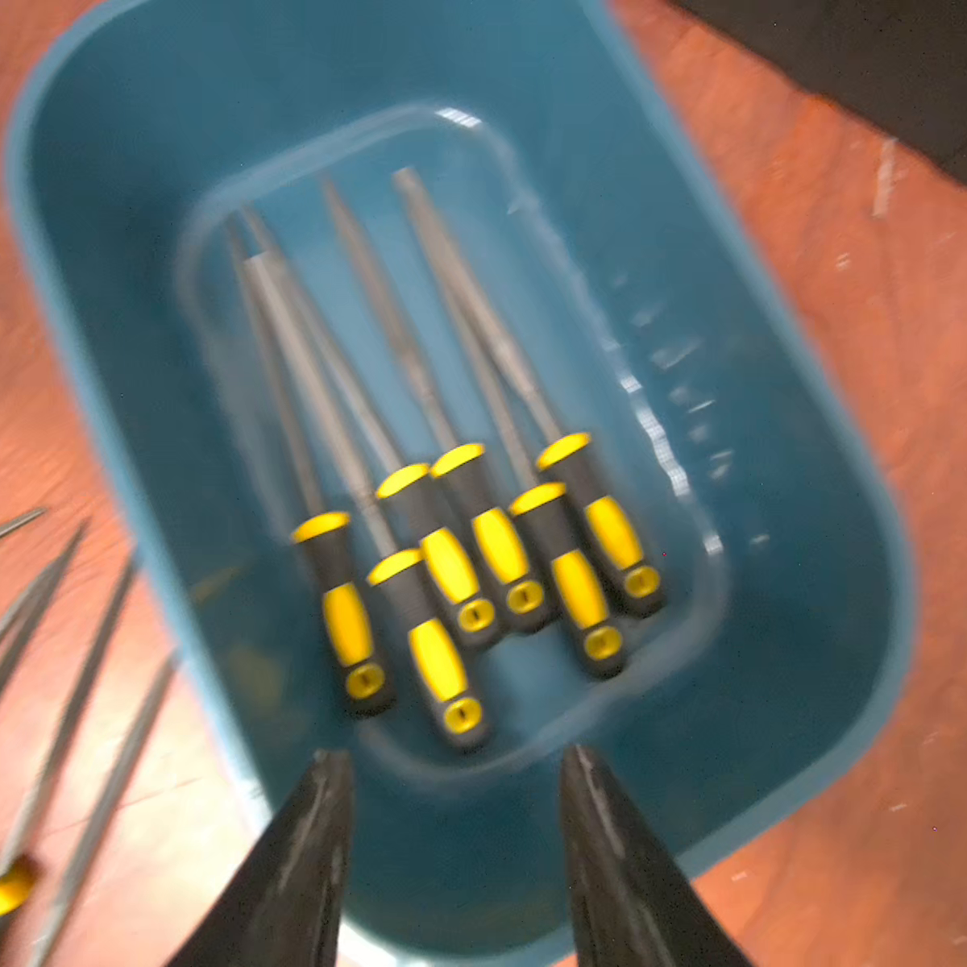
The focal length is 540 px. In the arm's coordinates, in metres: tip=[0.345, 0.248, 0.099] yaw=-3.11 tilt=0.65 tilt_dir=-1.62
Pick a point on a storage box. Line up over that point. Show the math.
Storage box: pixel (114, 252)
Where the gripper would land: (457, 699)
Offset right in the image ≈ -0.110 m
Offset up in the image ≈ 0.128 m
Image right, in the arm's axes = (cos(yaw), sin(yaw)) = (cos(-3.11), sin(-3.11)) = (-1.000, -0.032)
Image up, in the arm's axes = (-sin(yaw), cos(yaw)) = (0.032, -1.000)
Move = offset right × image right + offset up × image up = -0.110 × (-1.000, -0.032) + 0.128 × (0.032, -1.000) = (0.114, -0.124) m
Goal = tip + move = (0.345, 0.248) + (0.114, -0.124) = (0.459, 0.124) m
Distance to move = √(0.114² + (-0.124)²) = 0.168 m
Lined up before the move (within 0.02 m)? 0.168 ≥ 0.02, so no
